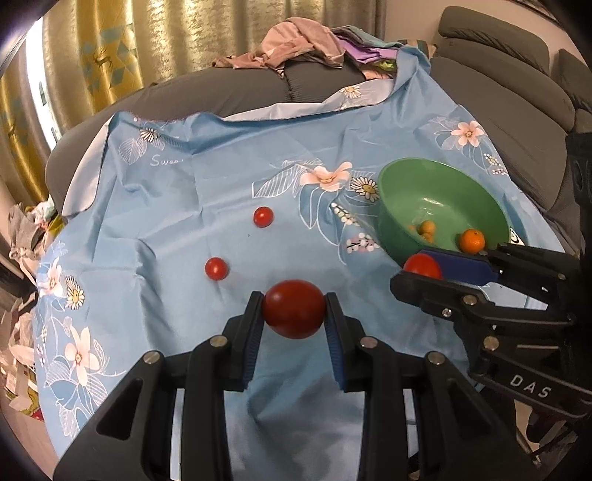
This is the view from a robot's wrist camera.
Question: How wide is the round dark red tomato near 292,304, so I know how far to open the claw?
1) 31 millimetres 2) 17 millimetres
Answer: 1)

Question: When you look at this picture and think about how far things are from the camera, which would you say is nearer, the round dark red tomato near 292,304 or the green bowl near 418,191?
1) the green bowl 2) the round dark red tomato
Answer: 2)

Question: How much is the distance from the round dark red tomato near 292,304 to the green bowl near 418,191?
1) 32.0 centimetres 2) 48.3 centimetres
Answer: 1)

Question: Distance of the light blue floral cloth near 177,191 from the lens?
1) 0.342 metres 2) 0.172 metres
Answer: 1)

